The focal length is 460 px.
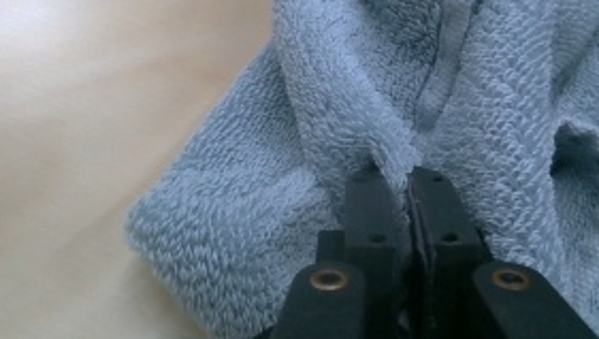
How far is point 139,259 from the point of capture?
0.113m

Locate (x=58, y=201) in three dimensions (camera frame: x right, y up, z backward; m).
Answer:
(-0.065, -0.009, -0.133)

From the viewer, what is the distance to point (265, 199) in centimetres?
11.5

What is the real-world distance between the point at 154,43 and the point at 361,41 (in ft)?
0.250

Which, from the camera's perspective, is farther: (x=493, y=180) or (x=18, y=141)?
(x=18, y=141)

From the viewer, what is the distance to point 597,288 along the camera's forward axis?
138mm

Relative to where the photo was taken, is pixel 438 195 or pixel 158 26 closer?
pixel 438 195

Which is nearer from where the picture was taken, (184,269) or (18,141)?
(184,269)

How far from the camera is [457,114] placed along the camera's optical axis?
4.87 inches

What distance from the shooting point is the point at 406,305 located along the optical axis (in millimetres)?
89

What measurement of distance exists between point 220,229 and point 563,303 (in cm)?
6.9

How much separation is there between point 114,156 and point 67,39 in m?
0.052

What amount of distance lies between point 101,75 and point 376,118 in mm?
97

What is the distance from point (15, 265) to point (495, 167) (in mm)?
118

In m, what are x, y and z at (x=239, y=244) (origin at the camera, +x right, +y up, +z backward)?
(-0.012, -0.016, -0.101)

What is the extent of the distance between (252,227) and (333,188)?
2.3 cm

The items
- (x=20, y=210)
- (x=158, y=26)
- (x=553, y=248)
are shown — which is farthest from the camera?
(x=158, y=26)

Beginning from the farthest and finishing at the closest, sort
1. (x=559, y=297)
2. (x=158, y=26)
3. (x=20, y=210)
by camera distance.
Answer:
(x=158, y=26) > (x=20, y=210) > (x=559, y=297)

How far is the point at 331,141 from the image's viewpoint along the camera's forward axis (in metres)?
0.117

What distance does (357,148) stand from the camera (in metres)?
0.116

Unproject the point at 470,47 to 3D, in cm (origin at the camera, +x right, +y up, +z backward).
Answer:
(5.1, 3.6, -13.4)

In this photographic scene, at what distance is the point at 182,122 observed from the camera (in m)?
0.158

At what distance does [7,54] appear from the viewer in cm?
15.8
